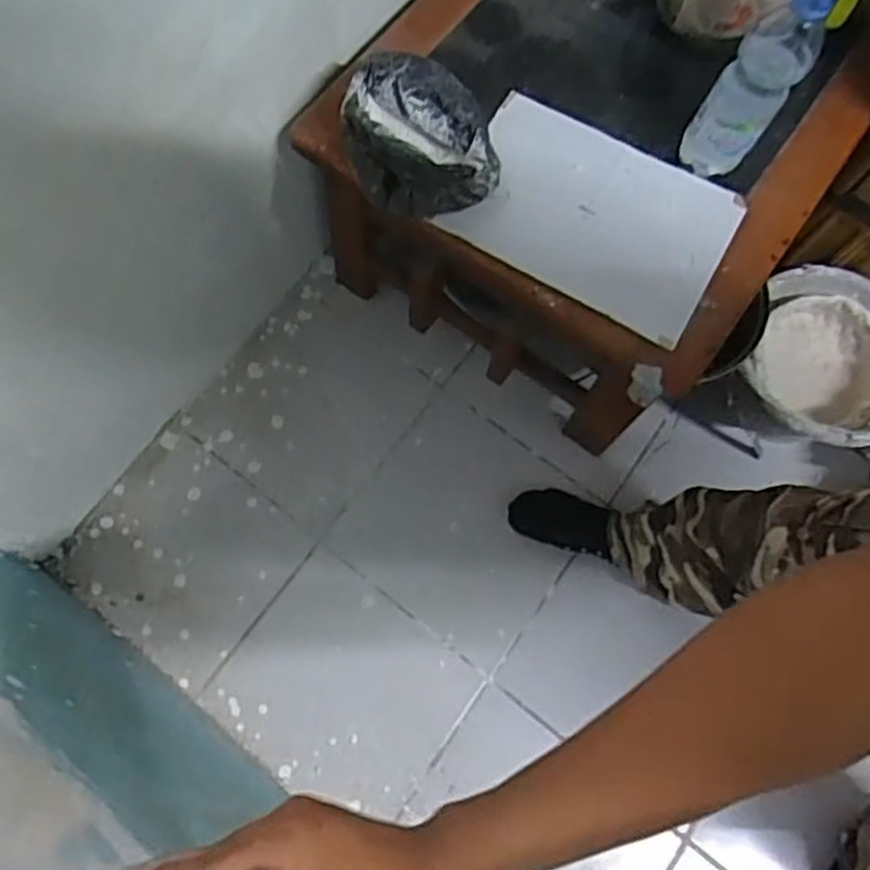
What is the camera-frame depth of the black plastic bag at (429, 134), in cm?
84.3
